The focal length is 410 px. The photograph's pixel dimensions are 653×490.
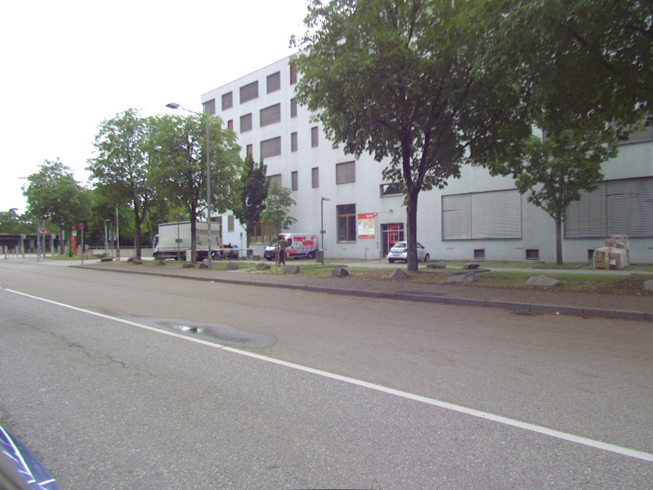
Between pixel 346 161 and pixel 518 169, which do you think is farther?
pixel 346 161

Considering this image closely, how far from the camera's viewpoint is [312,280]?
1548 cm

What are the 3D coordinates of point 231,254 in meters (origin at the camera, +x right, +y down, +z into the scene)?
(-9.12, 0.92, 39.49)

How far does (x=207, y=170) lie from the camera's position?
26740 mm

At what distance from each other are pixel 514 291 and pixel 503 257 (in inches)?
743

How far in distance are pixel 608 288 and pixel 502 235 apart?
18.7 meters

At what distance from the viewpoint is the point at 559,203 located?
22.3 metres

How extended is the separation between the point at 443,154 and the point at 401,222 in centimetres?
1683

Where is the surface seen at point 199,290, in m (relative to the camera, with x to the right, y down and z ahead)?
(-4.48, 1.55, 14.56)

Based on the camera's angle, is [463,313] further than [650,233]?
No

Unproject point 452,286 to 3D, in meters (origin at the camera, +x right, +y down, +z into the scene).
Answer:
(3.91, 1.25, 12.54)

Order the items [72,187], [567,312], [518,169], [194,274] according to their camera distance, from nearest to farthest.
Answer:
[567,312]
[194,274]
[518,169]
[72,187]

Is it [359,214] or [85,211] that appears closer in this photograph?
[359,214]

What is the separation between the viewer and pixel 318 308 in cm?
970

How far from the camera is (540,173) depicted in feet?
77.9

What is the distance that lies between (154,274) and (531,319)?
18.2 m

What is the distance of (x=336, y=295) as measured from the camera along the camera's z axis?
12.0 meters

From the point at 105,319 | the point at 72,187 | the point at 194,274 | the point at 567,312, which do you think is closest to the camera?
the point at 567,312

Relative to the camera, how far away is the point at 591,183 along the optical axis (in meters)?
24.8

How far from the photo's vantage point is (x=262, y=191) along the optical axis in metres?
39.9

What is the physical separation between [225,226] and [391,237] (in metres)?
23.6

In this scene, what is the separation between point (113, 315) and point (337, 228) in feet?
97.0

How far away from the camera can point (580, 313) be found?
320 inches
